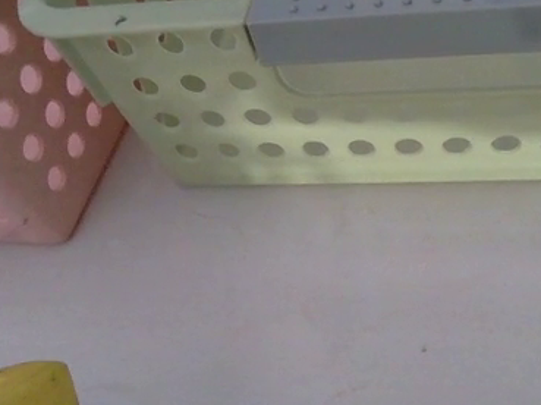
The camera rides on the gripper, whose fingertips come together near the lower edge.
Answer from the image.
Measured only along the gripper's pointing direction, how far away from the fingertips is the pink basket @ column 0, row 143? Roughly 8.7 cm
Is the target, the pink basket, left or right of where the fingers are? Left
